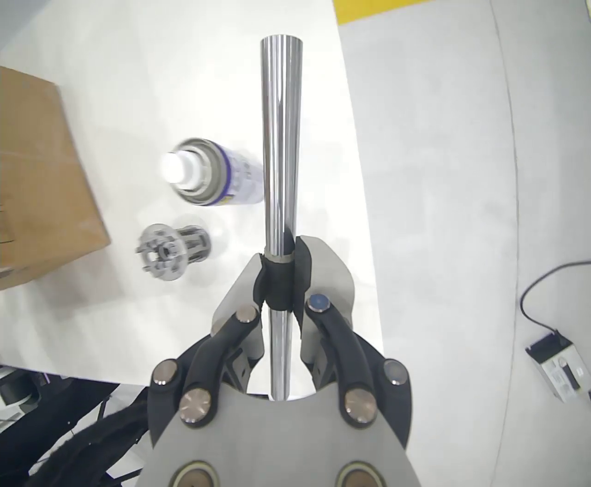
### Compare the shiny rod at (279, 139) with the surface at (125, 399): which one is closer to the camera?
The shiny rod at (279, 139)

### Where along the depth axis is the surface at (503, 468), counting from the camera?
Roughly 817 millimeters

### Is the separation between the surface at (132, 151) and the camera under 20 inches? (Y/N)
Y

